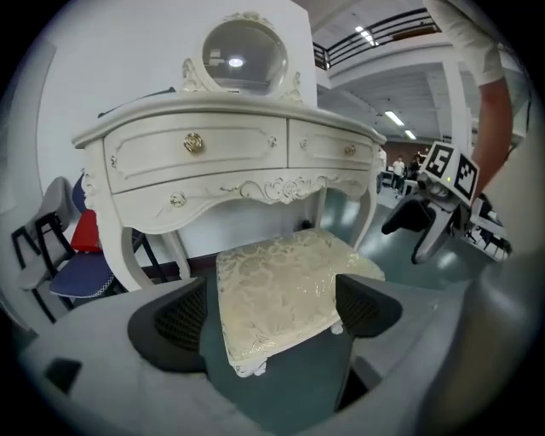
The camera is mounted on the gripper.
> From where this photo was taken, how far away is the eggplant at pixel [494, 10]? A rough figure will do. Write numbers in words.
Eggplant not visible.
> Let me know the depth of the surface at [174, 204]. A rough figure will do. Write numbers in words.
Two hundred seven millimetres.
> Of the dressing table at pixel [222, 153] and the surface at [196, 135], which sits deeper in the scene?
The dressing table at pixel [222, 153].
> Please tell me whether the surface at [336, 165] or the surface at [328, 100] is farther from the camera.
The surface at [328, 100].
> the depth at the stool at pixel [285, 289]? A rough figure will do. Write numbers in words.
Two hundred four millimetres.
